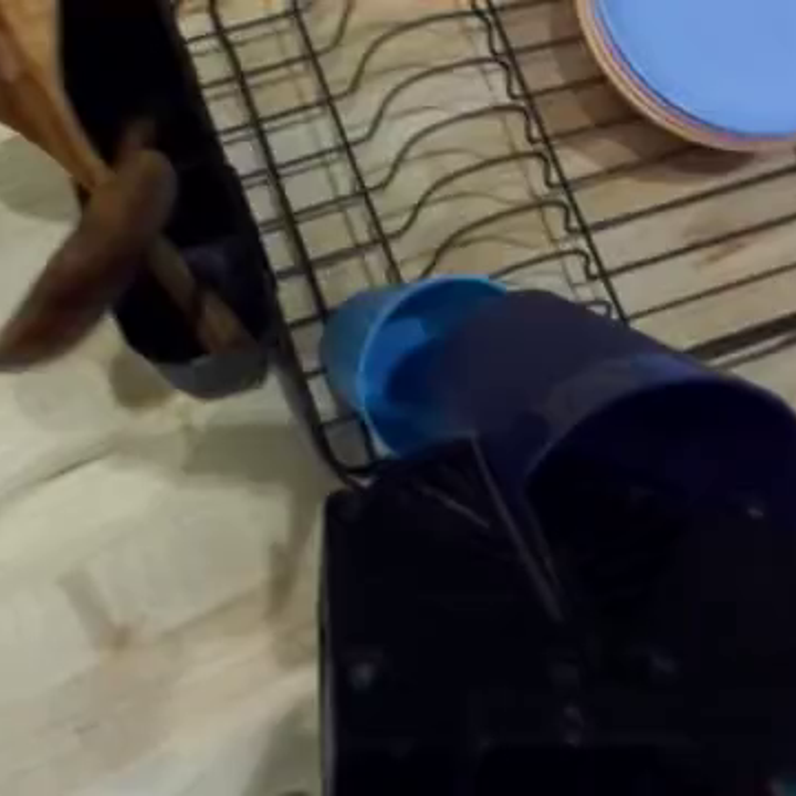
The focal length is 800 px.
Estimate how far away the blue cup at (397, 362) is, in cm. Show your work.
Actual span ≈ 6.1 cm
Opposite edges: (372, 433), (427, 278)
Span in the image = √((427 - 372)² + (433 - 278)²) = 164 px
Distance from the camera = focal length · actual span / span in the image = 800 · 6.1 / 164 = 29.8 cm
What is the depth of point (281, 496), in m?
0.402
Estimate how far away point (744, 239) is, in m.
0.465
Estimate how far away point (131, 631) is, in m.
0.381
